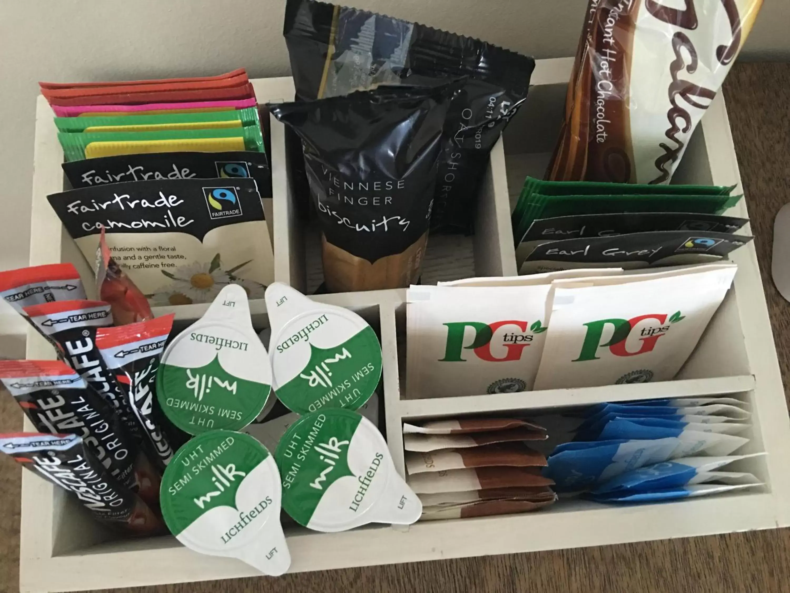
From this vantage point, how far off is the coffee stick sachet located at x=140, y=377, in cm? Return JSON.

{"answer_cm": 30.9}

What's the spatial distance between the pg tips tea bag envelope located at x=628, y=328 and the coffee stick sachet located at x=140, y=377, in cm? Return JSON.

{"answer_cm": 16.7}

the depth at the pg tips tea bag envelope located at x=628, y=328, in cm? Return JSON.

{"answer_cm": 35.4}

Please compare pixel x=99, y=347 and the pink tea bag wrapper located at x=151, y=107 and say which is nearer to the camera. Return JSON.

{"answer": "pixel x=99, y=347"}

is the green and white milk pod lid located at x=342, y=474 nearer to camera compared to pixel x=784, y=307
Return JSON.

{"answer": true}

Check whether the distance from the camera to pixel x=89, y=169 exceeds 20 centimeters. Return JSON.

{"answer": true}

